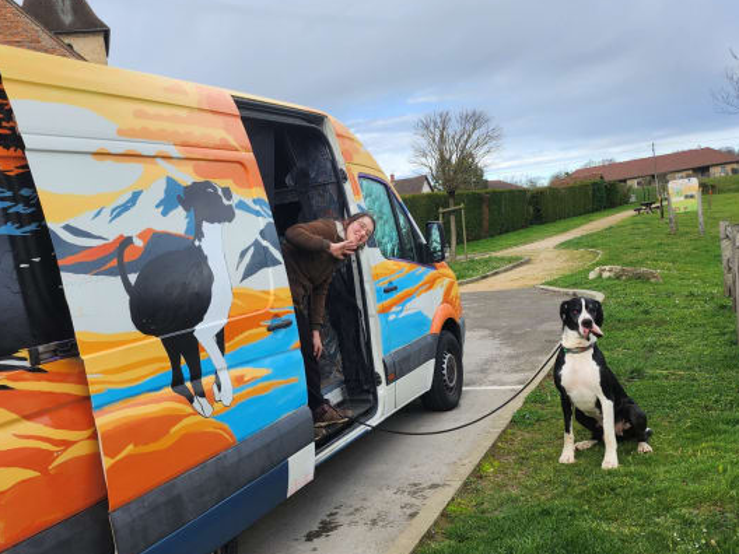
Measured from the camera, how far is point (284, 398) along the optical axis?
3.75 m

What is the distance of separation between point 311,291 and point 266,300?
1.22 m

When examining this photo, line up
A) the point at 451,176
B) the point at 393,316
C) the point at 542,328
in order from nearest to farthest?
the point at 393,316 < the point at 542,328 < the point at 451,176

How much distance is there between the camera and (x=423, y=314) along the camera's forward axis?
603cm

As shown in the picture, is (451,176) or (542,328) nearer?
(542,328)

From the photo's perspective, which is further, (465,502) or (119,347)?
(465,502)

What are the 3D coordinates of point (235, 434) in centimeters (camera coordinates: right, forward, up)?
(-64, 329, -75)

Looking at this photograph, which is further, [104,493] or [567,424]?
[567,424]

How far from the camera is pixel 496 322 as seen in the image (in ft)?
38.4

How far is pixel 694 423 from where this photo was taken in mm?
5414

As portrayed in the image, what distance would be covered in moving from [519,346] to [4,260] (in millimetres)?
7988

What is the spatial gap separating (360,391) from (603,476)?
184 cm

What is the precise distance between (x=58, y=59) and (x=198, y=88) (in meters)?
0.91

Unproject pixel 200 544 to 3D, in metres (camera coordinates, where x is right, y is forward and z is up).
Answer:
(-0.74, 3.01, -1.18)

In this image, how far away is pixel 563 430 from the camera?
5643mm

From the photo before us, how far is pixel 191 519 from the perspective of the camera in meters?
2.94

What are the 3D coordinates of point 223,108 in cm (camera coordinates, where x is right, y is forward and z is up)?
(-78, 369, 90)

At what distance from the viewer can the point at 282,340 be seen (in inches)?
149

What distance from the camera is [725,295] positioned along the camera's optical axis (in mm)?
10944

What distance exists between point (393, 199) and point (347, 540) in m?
3.06

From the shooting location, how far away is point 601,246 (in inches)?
923

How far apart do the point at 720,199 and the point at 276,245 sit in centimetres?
5010

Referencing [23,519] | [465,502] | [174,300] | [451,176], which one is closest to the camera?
[23,519]
